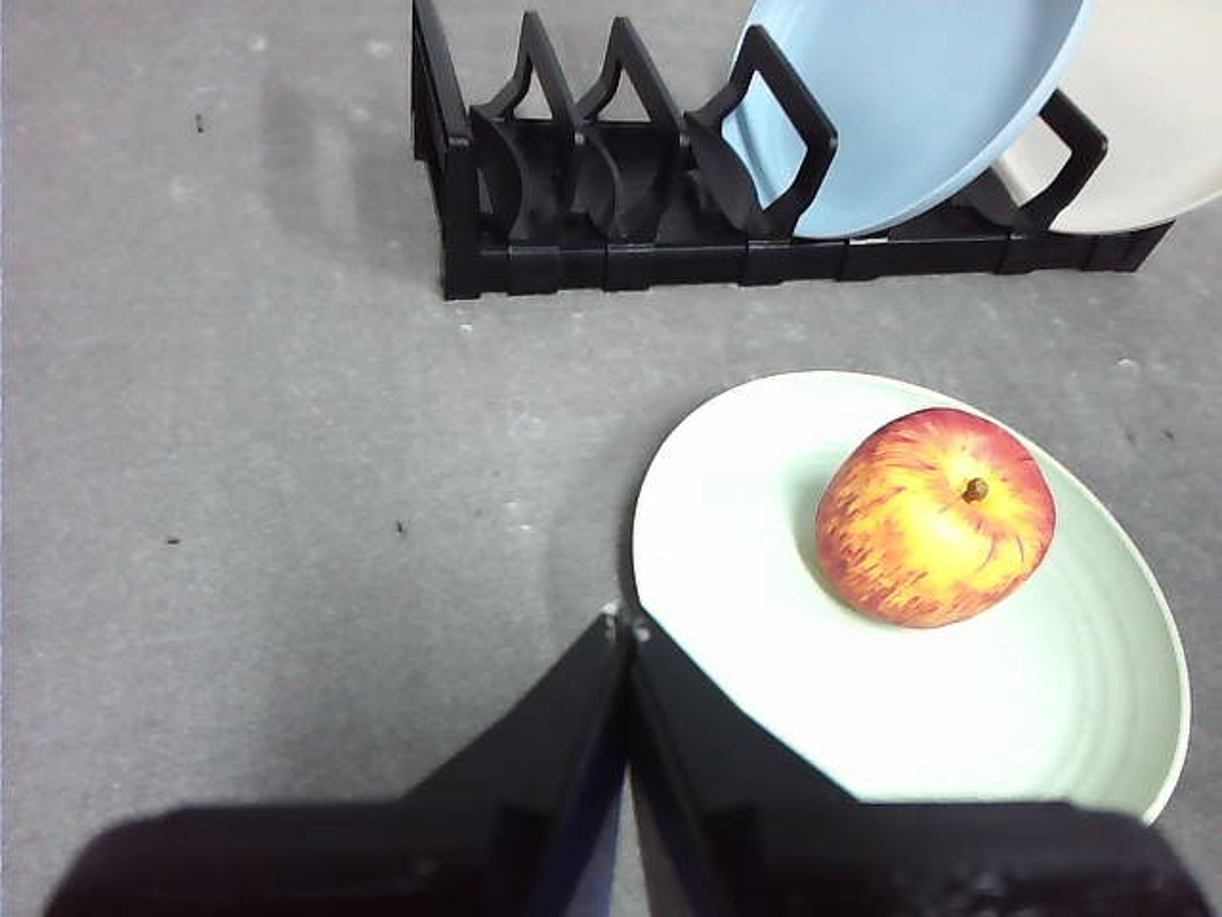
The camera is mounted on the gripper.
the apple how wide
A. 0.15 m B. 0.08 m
B.
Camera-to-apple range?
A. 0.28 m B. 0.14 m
A.
